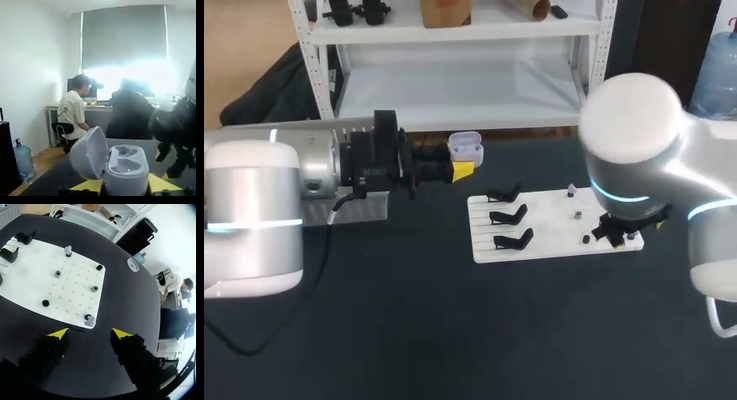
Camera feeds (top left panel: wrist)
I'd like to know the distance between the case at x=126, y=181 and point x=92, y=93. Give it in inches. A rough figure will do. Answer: 108 inches
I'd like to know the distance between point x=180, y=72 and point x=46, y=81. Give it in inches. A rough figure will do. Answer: 88 inches
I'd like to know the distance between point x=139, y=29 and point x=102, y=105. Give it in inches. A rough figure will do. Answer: 58 inches
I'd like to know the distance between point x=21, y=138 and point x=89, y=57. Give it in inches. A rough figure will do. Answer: 73 inches
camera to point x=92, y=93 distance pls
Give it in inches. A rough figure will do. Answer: 111 inches
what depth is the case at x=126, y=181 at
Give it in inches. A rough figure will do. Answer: 3 inches
